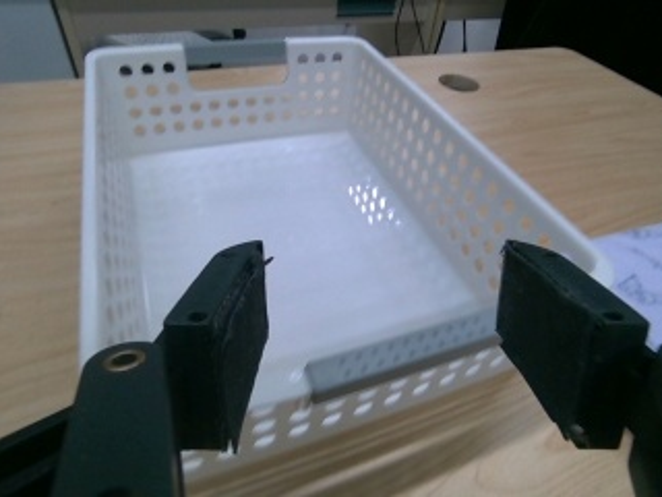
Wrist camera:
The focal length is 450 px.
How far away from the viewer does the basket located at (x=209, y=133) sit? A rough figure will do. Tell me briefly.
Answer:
Around 15 inches.
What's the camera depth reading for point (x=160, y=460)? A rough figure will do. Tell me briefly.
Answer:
It's roughly 2 inches from the lens.
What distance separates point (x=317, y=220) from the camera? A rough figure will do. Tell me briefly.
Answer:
13 inches.
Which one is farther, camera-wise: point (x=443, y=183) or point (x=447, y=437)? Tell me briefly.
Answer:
Point (x=443, y=183), it's more distant.
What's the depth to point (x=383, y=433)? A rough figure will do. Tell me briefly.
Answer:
Somewhere near 8 inches.
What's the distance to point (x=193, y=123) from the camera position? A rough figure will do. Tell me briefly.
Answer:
About 14 inches from the camera.
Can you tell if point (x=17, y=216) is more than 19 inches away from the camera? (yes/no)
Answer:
no
